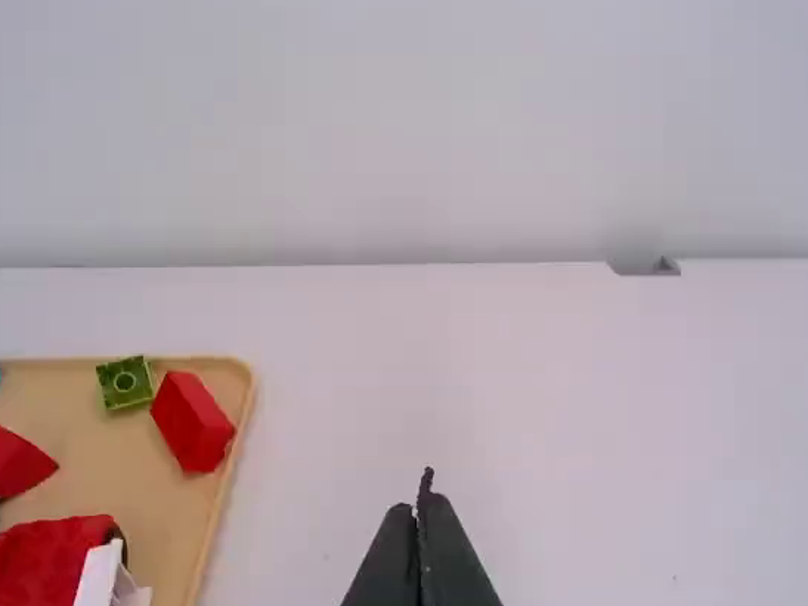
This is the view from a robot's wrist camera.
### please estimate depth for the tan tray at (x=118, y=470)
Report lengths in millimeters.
roughly 340 mm

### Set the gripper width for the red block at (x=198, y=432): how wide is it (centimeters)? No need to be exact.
roughly 4 cm

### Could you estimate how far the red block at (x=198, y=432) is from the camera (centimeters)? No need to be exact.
roughly 33 cm

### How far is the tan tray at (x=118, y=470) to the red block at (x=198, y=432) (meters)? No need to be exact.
roughly 0.06 m

